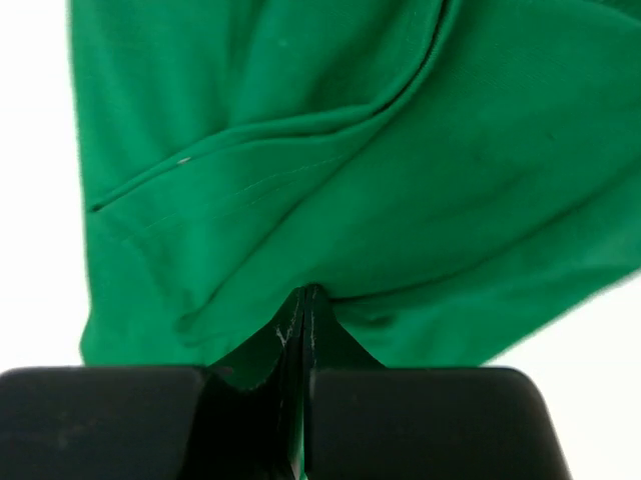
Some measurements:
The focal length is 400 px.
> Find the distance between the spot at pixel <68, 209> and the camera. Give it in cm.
19.1cm, roughly.
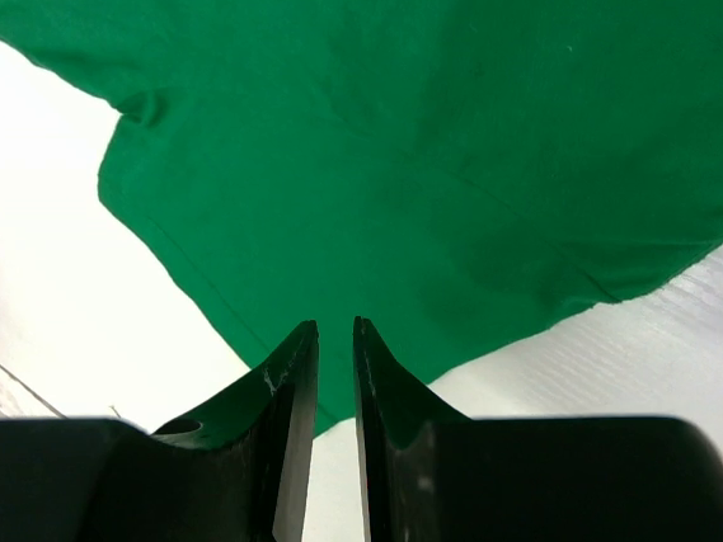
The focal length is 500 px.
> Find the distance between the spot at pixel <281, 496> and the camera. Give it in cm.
7.9cm, roughly.
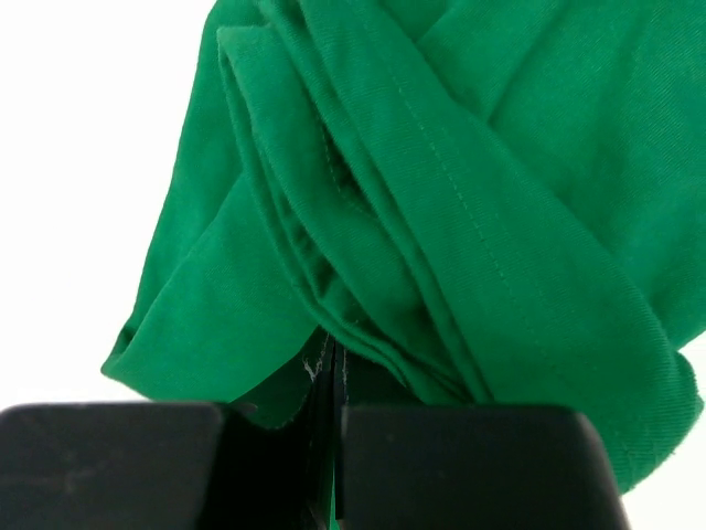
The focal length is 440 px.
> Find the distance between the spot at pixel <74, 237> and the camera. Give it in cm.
18.4cm, roughly.
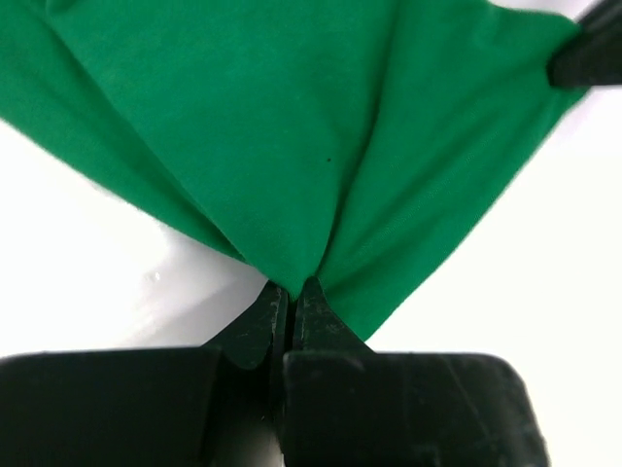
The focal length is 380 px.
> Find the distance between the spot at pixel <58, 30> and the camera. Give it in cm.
12.2cm, roughly.
